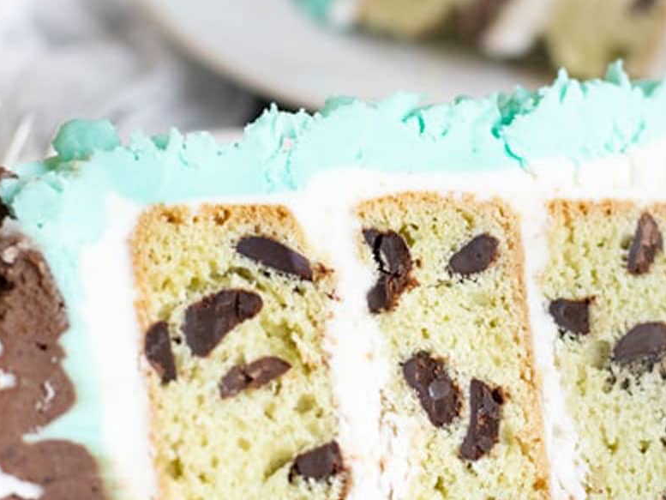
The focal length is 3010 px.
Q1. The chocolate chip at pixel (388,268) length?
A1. 0.5 inches

